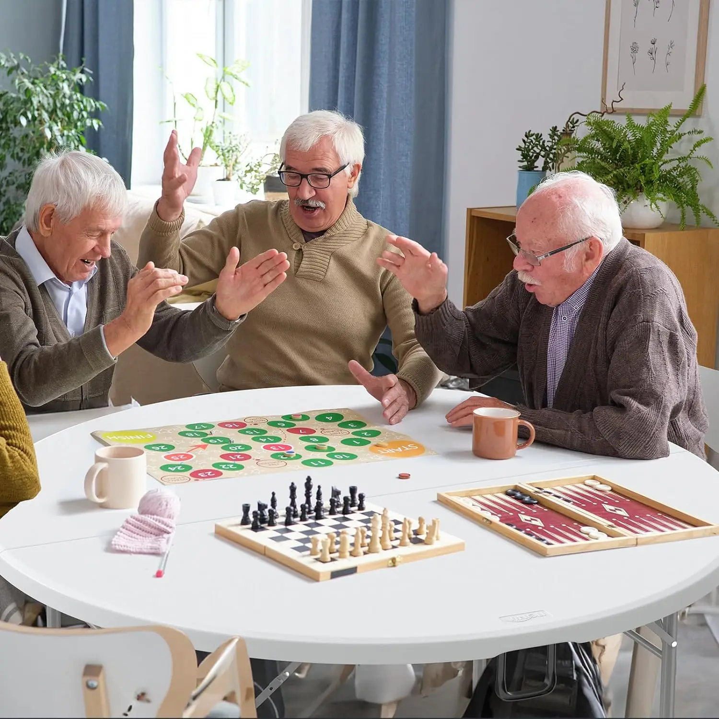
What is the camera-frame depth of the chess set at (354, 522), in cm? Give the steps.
Edges: (215, 525), (463, 549)
Actual size parallel to the image plane ≈ 33.7 cm
Size in the image = √((463 − 215)² + (549 − 525)²) = 249 px
Focal length ≈ 950 px
Depth = focal length × actual size ÷ size in the image = 950 × 33.7 ÷ 249 = 128.6 cm
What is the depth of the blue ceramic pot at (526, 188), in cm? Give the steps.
Edges: (545, 172), (516, 206)
Actual size parallel to the image plane ≈ 16.2 cm
Size in the image = √((545 − 516)² + (206 − 172)²) = 45 px
Depth = focal length × actual size ÷ size in the image = 950 × 16.2 ÷ 45 = 342.0 cm
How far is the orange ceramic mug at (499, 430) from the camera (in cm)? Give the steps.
Edges: (472, 433), (535, 433)
Actual size parallel to the image plane ≈ 11.0 cm
Size in the image = 535 − 472 = 63 px
Depth = focal length × actual size ÷ size in the image = 950 × 11.0 ÷ 63 = 165.9 cm
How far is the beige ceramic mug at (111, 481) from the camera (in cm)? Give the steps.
Edges: (116, 445), (116, 509)
Actual size parallel to the image plane ≈ 9.5 cm
Size in the image = 509 − 445 = 64 px
Depth = focal length × actual size ÷ size in the image = 950 × 9.5 ÷ 64 = 141.0 cm
